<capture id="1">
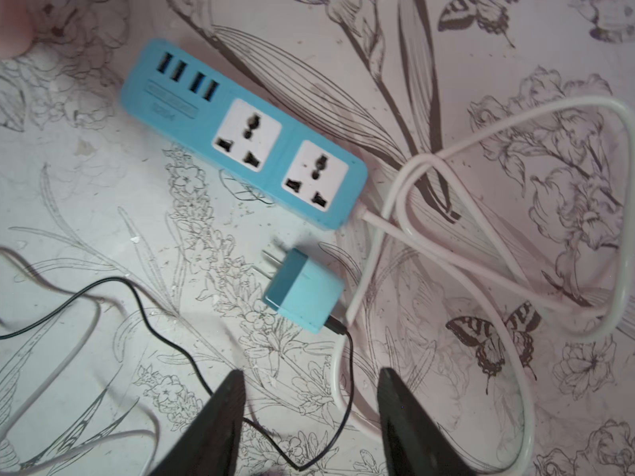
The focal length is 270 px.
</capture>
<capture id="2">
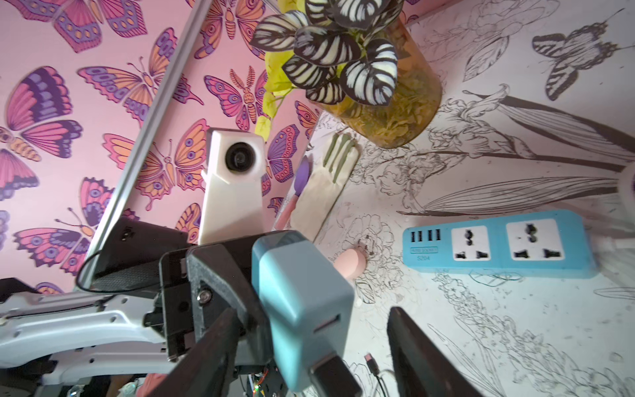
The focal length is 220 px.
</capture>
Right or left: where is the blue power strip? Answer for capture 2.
right
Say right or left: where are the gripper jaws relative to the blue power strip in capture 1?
right
